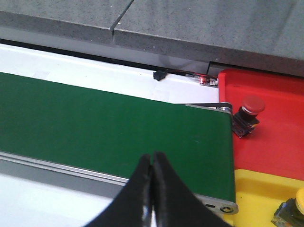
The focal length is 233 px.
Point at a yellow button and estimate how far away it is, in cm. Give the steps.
Location: (298, 204)
Edge pixels: (299, 189), (299, 211)
Apparent size = 211 - 189 = 22 px
True size: about 2.6 cm
Distance = focal length * true size / apparent size = 233 * 2.6 / 22 = 27.5 cm
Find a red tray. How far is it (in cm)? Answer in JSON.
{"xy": [271, 147], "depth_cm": 42.6}
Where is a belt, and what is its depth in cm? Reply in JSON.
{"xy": [109, 127], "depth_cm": 35.0}
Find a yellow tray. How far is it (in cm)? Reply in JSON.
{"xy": [258, 198], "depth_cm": 35.8}
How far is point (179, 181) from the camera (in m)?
0.09
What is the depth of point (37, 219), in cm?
32.2
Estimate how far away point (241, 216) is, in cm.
33.9
